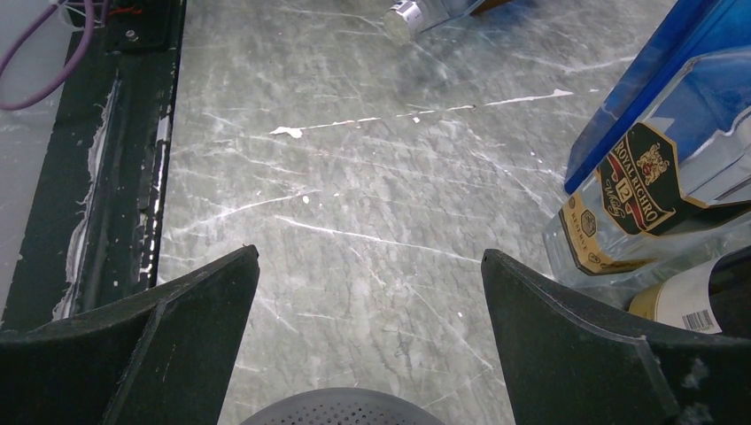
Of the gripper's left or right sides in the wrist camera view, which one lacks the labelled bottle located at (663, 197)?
left

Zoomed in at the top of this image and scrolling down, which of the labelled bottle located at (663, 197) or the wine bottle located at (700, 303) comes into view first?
the labelled bottle

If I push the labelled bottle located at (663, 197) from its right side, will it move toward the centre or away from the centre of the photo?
toward the centre

